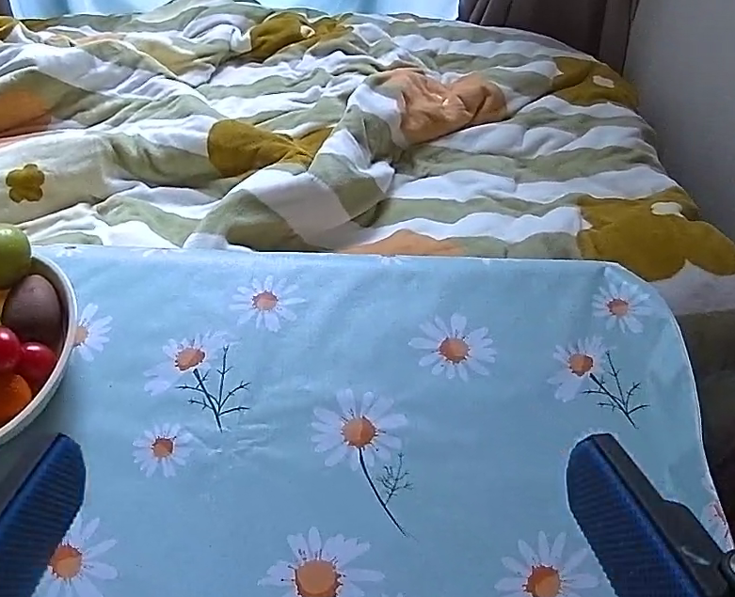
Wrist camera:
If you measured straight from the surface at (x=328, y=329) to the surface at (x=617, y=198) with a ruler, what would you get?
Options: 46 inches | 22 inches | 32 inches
22 inches
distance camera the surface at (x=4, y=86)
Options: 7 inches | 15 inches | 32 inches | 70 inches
32 inches
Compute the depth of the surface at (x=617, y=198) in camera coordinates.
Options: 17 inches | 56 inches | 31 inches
31 inches
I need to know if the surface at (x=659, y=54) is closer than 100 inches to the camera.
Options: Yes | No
Yes
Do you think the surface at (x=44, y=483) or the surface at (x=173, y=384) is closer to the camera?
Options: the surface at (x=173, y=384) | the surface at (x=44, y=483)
the surface at (x=44, y=483)
